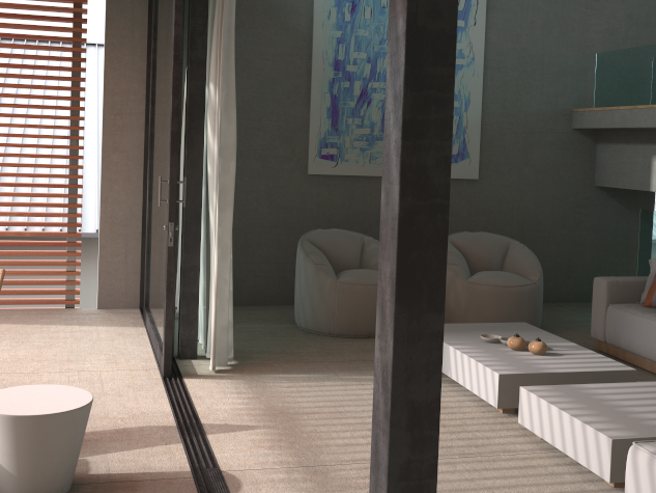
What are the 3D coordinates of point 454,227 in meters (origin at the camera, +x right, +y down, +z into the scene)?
(1.24, -0.19, 8.97)

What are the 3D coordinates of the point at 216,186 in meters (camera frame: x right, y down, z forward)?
(-0.74, -0.40, 6.07)

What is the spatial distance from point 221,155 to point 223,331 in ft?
3.83

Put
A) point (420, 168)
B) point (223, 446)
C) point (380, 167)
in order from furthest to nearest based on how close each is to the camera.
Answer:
point (380, 167) > point (223, 446) > point (420, 168)

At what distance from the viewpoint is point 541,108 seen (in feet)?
29.8

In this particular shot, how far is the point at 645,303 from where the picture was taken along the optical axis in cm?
679

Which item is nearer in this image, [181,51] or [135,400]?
[135,400]

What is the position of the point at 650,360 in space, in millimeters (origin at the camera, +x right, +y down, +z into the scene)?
(2264, 797, 6480)

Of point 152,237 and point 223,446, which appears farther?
point 152,237

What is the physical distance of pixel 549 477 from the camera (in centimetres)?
436

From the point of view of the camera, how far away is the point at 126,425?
4982mm

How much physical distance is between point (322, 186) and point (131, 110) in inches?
74.2

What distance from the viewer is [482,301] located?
24.5ft

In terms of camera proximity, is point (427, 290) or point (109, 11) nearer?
point (427, 290)

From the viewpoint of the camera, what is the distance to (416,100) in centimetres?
200

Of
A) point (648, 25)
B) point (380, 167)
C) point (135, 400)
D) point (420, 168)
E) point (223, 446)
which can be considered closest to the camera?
point (420, 168)

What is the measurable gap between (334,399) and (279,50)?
3.91 meters

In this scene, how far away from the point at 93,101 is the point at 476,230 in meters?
7.51

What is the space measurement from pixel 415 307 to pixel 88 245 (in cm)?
962

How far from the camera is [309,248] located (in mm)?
7541

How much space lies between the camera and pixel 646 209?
9.51 meters

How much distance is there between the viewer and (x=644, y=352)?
6.48 meters

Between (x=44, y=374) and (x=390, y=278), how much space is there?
4.41m
